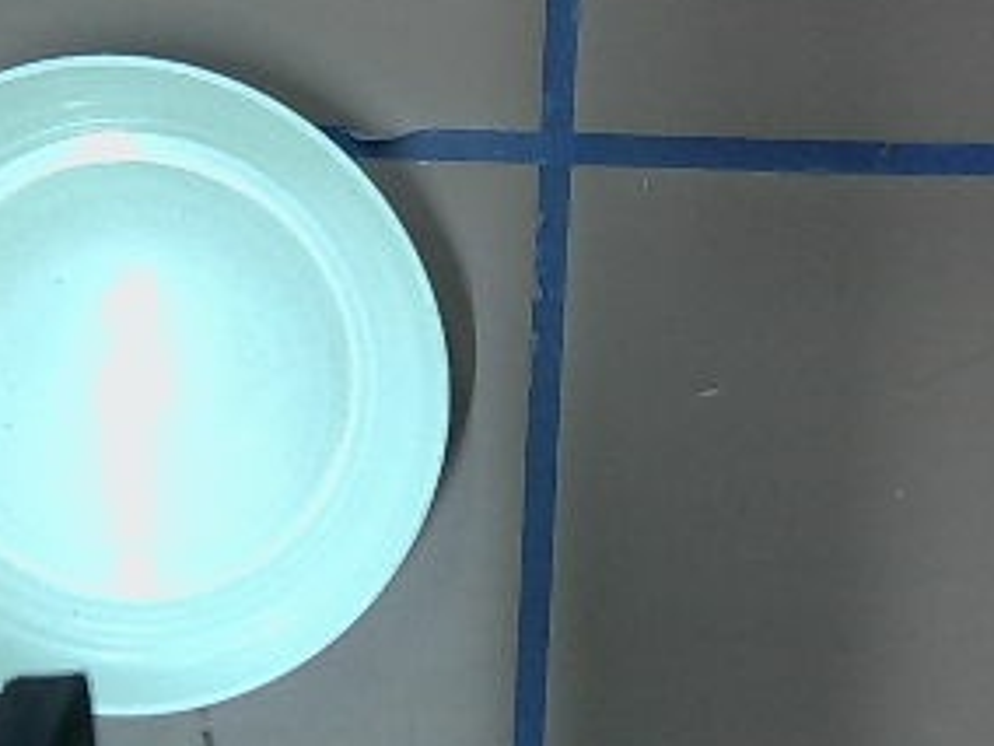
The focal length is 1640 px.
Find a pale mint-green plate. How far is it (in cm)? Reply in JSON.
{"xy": [113, 344], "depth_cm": 50.0}
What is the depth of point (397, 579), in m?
0.512
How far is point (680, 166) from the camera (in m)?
0.495
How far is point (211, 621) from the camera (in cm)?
50.5
